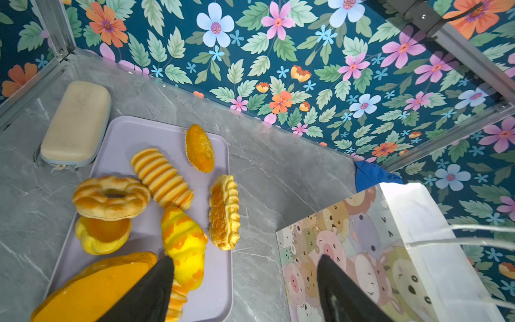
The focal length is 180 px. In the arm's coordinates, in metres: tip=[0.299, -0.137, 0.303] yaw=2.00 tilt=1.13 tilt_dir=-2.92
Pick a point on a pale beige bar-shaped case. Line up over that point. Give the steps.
Pale beige bar-shaped case: pixel (70, 145)
Spot straight below the gripper: (183, 289)
Error right in the picture: about -0.222 m
Error up in the picture: about 0.193 m
Picture right, in the arm's axes = (cos(yaw), sin(yaw)) = (cos(2.00), sin(2.00)) = (-0.416, 0.909)
Picture up, in the arm's axes = (-sin(yaw), cos(yaw)) = (-0.909, -0.416)
Move = error right * picture right + error up * picture up = -0.222 * (-0.416, 0.909) + 0.193 * (-0.909, -0.416) = (-0.083, -0.282) m
New position = tip + move = (0.299, -0.137) + (-0.083, -0.282) = (0.216, -0.419) m
Length of the move = sqrt((-0.083)^2 + (-0.282)^2) = 0.294 m
Lined up before the move (within 0.02 m)? 0.294 >= 0.02, so no
